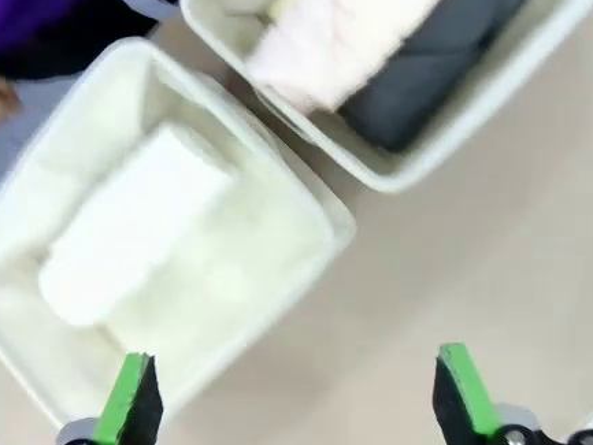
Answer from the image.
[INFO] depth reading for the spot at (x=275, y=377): 46.6 centimetres
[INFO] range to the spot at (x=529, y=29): 38.5 centimetres
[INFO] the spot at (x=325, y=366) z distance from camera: 45.7 centimetres
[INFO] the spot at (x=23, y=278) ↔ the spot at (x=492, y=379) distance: 45.8 centimetres
